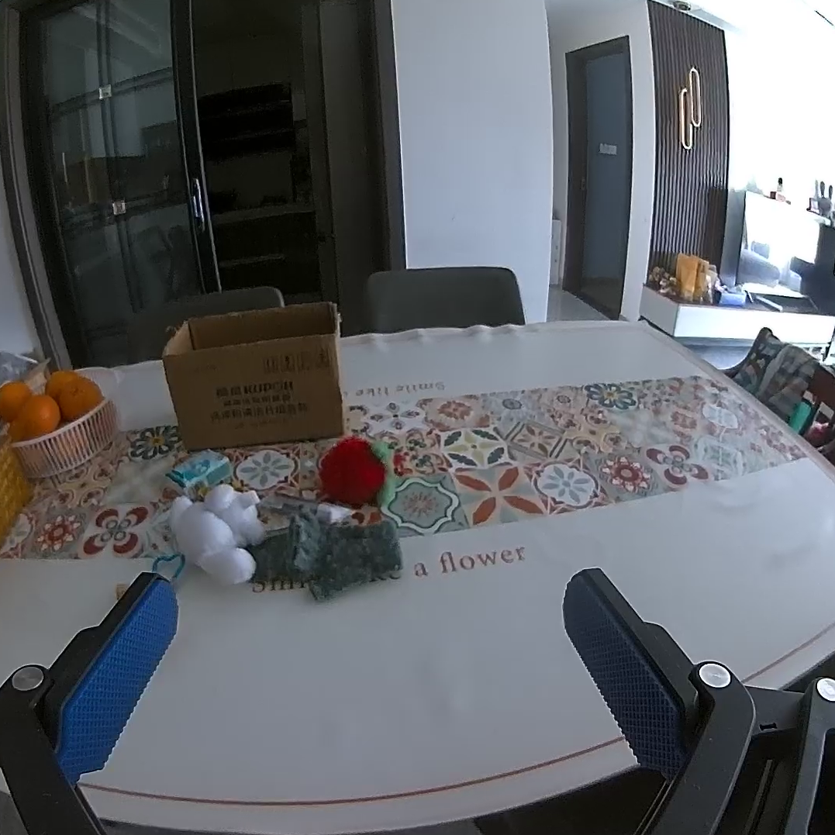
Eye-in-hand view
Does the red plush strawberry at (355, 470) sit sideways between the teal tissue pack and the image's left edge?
No

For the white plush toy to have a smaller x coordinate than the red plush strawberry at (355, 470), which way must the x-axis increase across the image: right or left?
Right

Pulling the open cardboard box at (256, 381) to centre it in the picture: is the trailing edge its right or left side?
Left

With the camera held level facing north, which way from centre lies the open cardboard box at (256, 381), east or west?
West

